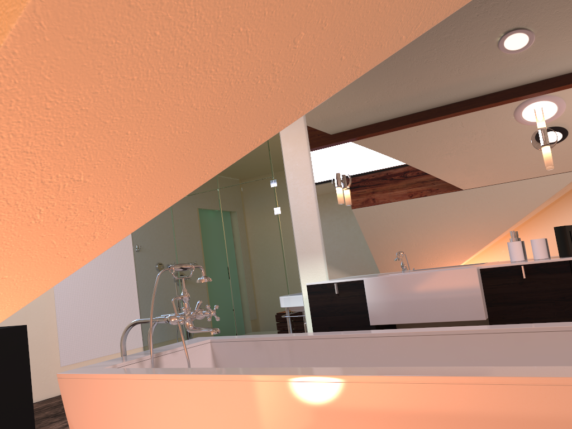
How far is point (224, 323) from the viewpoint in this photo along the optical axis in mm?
5188

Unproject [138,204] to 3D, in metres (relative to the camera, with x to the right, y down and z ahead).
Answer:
(-0.25, -0.05, 0.84)

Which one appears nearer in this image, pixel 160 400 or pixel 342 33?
pixel 342 33

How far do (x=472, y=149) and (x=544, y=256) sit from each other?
0.75 meters

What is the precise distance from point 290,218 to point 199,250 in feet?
3.83

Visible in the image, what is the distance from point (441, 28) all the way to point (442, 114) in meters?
0.55

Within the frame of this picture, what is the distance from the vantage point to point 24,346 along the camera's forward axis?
3.43 metres

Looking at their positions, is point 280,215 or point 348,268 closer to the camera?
point 348,268

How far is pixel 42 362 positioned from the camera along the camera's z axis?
4.71 meters

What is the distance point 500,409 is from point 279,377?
1.84ft

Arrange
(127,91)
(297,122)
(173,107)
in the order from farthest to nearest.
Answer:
1. (297,122)
2. (173,107)
3. (127,91)

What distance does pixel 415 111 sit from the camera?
3.15 meters

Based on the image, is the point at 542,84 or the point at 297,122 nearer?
the point at 542,84

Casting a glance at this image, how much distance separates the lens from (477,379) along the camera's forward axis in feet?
3.62

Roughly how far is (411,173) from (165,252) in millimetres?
3328

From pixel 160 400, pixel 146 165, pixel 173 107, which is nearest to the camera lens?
pixel 173 107

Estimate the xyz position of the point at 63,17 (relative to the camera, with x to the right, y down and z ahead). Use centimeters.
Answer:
(-22, -22, 49)

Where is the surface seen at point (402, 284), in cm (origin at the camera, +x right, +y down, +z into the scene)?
(64, 27, 271)

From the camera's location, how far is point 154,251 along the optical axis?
568 centimetres

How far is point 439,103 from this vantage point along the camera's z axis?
121 inches

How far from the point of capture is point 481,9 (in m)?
3.00

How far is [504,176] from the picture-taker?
2.87 meters

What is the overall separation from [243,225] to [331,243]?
5.98 ft
